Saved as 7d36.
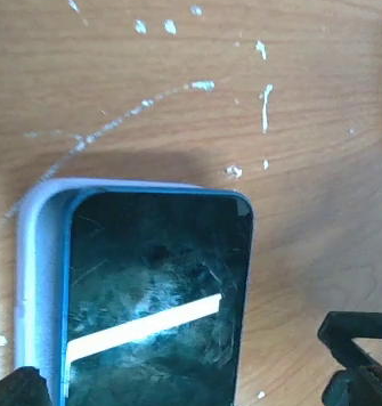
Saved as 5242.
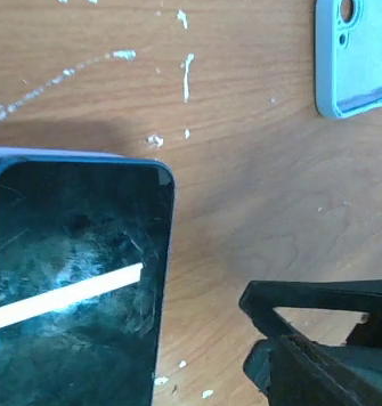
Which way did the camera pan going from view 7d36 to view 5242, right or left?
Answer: right
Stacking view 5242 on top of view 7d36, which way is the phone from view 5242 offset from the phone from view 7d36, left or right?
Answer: left
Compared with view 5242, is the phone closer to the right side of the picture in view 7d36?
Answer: yes
